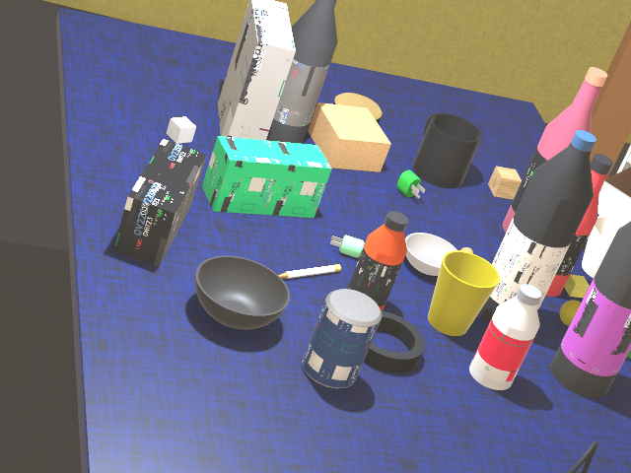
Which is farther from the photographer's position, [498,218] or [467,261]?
[498,218]

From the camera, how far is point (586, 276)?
227.5cm

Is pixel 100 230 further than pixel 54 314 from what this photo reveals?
No

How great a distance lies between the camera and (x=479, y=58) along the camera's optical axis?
4689 mm

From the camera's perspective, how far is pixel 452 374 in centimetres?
194.0

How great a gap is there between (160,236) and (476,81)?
2962 millimetres

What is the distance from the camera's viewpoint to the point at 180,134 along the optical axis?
2218 mm

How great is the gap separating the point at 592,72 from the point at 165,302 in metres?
0.756

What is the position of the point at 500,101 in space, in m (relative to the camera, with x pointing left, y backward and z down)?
(-0.351, -2.730, -0.255)

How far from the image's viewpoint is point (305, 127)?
2323 mm

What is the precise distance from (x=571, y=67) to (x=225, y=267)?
9.940ft

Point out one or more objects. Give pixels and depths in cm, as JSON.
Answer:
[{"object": "box", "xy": [349, 137], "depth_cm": 229.5}, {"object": "plug", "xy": [409, 184], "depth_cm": 229.0}]

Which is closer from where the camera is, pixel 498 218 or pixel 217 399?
pixel 217 399

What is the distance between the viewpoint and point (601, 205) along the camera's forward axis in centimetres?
370.3

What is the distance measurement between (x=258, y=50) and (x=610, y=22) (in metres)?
2.746

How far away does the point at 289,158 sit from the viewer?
2.107 meters

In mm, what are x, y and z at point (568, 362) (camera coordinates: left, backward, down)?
(-349, -1985, 173)

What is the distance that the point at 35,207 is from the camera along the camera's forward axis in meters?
3.510
